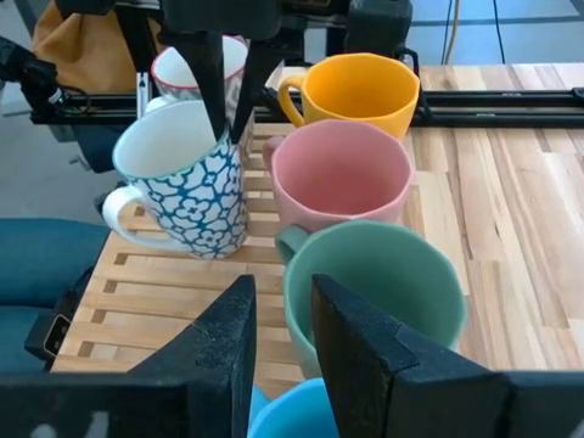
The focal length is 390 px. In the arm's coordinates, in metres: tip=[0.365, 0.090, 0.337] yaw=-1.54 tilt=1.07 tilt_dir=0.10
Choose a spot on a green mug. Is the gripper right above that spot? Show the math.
Green mug: pixel (376, 257)
Spot straight below the gripper: (295, 383)
Gap right in the image: about 0.053 m
Gap up in the image: about 0.077 m
Image right, in the arm's axes = (cos(yaw), sin(yaw)) = (cos(-1.54), sin(-1.54)) = (0.031, -1.000)
Image up, in the arm's axes = (-sin(yaw), cos(yaw)) = (1.000, 0.031)
Move = gap right * image right + gap up * image up = 0.053 * (0.031, -1.000) + 0.077 * (1.000, 0.031) = (0.079, -0.051) m
Goal = tip + move = (0.365, 0.090) + (0.079, -0.051) = (0.444, 0.039) m
Distance to move = sqrt(0.079^2 + (-0.051)^2) = 0.094 m
Lined up (within 0.02 m)? 0.094 >= 0.02, so no
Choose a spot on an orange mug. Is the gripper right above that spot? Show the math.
Orange mug: pixel (359, 86)
Spot straight below the gripper: (295, 383)
Gap right in the image: about 0.072 m
Gap up in the image: about 0.247 m
Image right, in the arm's axes = (cos(yaw), sin(yaw)) = (cos(-1.54), sin(-1.54)) = (0.031, -1.000)
Image up, in the arm's axes = (-sin(yaw), cos(yaw)) = (1.000, 0.031)
Move = gap right * image right + gap up * image up = 0.072 * (0.031, -1.000) + 0.247 * (1.000, 0.031) = (0.249, -0.064) m
Goal = tip + move = (0.365, 0.090) + (0.249, -0.064) = (0.614, 0.026) m
Distance to move = sqrt(0.249^2 + (-0.064)^2) = 0.257 m
Lined up (within 0.02 m)? 0.257 >= 0.02, so no
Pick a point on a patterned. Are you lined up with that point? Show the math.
Patterned: pixel (195, 205)
Spot straight below the gripper: (295, 383)
Gap right in the image: about -0.058 m
Gap up in the image: about 0.123 m
Image right, in the arm's axes = (cos(yaw), sin(yaw)) = (cos(-1.54), sin(-1.54)) = (0.031, -1.000)
Image up, in the arm's axes = (-sin(yaw), cos(yaw)) = (1.000, 0.031)
Move = gap right * image right + gap up * image up = -0.058 * (0.031, -1.000) + 0.123 * (1.000, 0.031) = (0.121, 0.062) m
Goal = tip + move = (0.365, 0.090) + (0.121, 0.062) = (0.486, 0.152) m
Distance to move = sqrt(0.121^2 + 0.062^2) = 0.136 m
Lined up (within 0.02 m)? 0.136 >= 0.02, so no
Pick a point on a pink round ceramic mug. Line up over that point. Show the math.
Pink round ceramic mug: pixel (338, 164)
Spot straight below the gripper: (295, 383)
Gap right in the image: about 0.043 m
Gap up in the image: about 0.166 m
Image right, in the arm's axes = (cos(yaw), sin(yaw)) = (cos(-1.54), sin(-1.54)) = (0.031, -1.000)
Image up, in the arm's axes = (-sin(yaw), cos(yaw)) = (1.000, 0.031)
Move = gap right * image right + gap up * image up = 0.043 * (0.031, -1.000) + 0.166 * (1.000, 0.031) = (0.167, -0.038) m
Goal = tip + move = (0.365, 0.090) + (0.167, -0.038) = (0.532, 0.052) m
Distance to move = sqrt(0.167^2 + (-0.038)^2) = 0.171 m
Lined up to begin with (within 0.02 m)? 0.171 >= 0.02, so no
